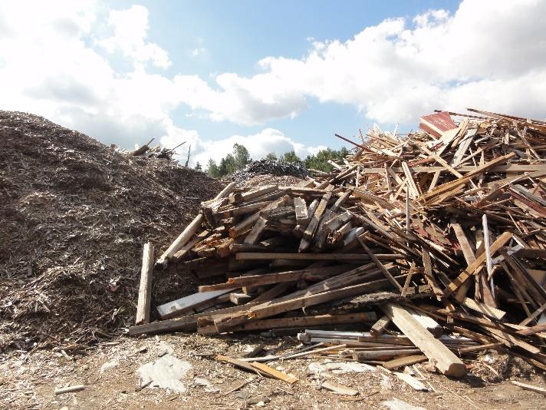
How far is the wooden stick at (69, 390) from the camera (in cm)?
396.8
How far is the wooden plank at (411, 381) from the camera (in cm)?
425.0
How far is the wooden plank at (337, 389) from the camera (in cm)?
408.6
